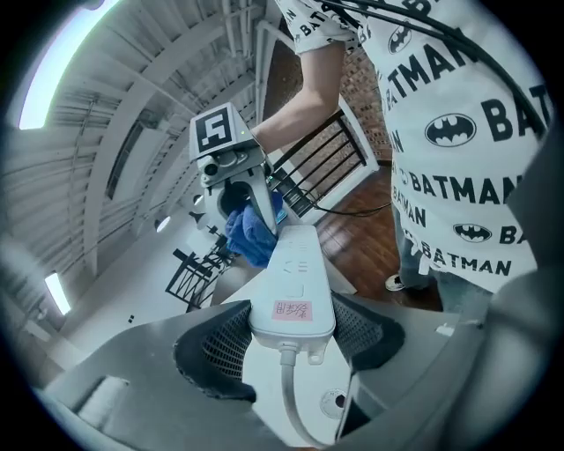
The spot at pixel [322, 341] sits 7.2 centimeters from the camera.
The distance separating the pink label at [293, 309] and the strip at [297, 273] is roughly 3.6 centimeters.
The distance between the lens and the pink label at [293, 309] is 9.2 centimeters.
